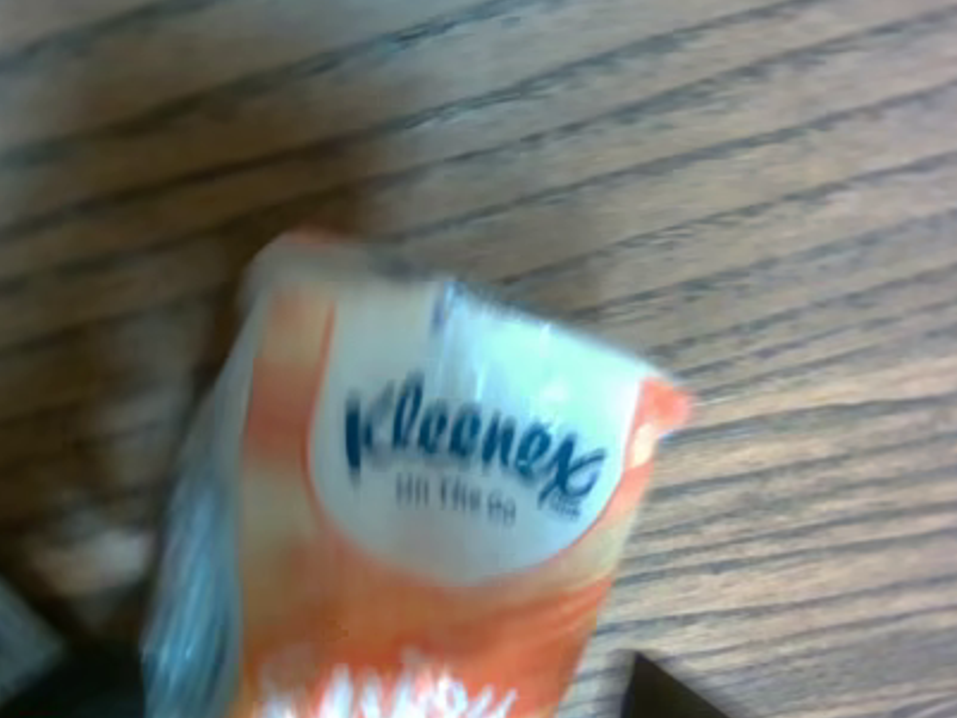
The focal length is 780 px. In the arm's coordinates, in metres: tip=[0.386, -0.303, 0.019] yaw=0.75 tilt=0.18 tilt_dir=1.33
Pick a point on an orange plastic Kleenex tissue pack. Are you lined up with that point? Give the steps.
Orange plastic Kleenex tissue pack: pixel (418, 456)
Going straight down, the gripper lands at: (362, 682)
Error right in the image ≈ 0.004 m
Error up in the image ≈ 0.035 m
Image right, in the arm's axes = (cos(yaw), sin(yaw)) = (cos(0.75), sin(0.75)) = (0.732, 0.682)
Image up, in the arm's axes = (-sin(yaw), cos(yaw)) = (-0.682, 0.732)
Move = error right · image right + error up · image up = 0.004 · (0.732, 0.682) + 0.035 · (-0.682, 0.732) = (-0.021, 0.028) m
Goal = tip + move = (0.386, -0.303) + (-0.021, 0.028) = (0.365, -0.275) m
Distance to move = √((-0.021)² + 0.028²) = 0.035 m
Lined up (within 0.02 m)? 0.035 ≥ 0.02, so no
